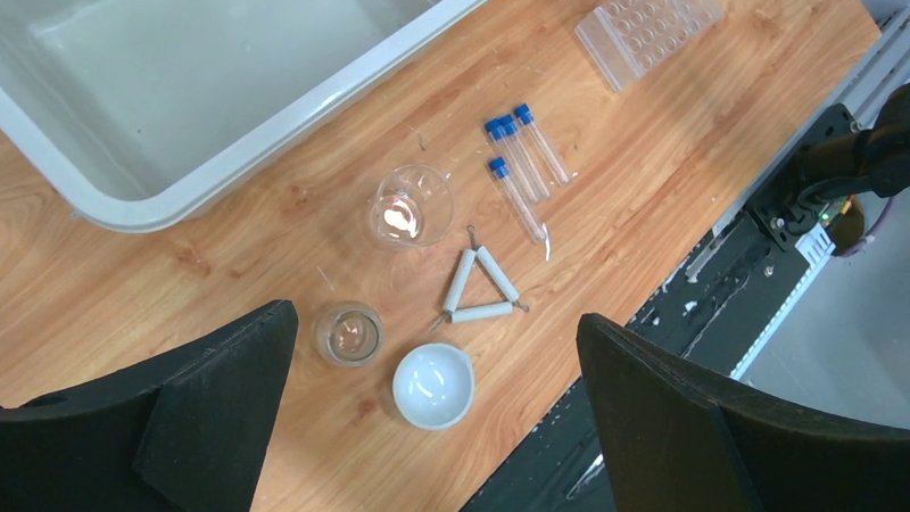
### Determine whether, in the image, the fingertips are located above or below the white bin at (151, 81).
Below.

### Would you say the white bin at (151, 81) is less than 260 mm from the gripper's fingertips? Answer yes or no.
No.

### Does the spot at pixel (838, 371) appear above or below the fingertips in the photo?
Below.

